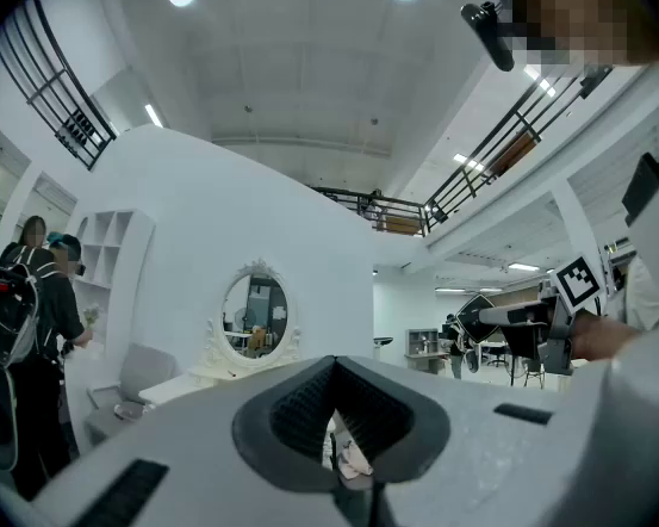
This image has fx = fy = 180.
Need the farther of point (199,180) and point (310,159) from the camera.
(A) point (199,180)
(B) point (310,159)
B
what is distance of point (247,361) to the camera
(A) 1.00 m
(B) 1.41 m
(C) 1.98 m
A
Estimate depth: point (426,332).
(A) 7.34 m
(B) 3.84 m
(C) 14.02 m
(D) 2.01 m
B
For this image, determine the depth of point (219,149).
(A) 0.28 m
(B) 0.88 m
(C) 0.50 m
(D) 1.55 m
D
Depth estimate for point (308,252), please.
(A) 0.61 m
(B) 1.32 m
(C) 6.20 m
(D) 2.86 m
B
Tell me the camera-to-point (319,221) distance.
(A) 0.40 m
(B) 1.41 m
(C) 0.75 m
B
